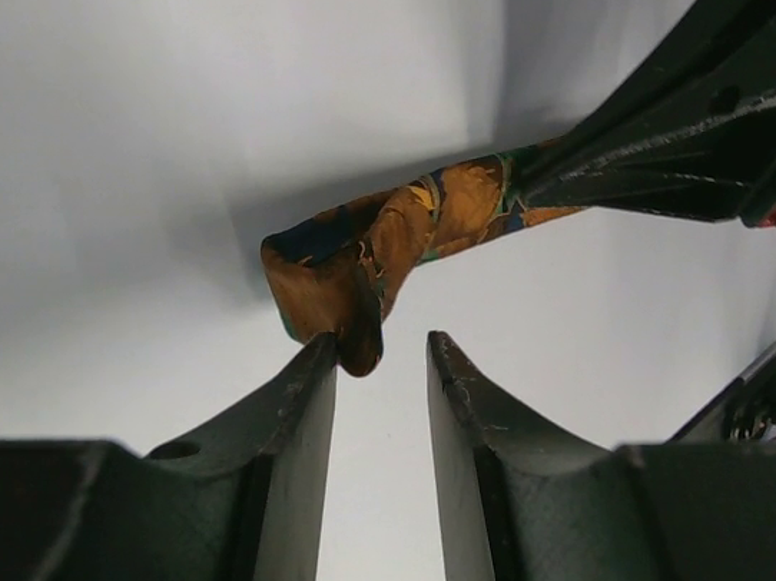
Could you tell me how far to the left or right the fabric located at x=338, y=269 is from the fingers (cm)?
left: 1
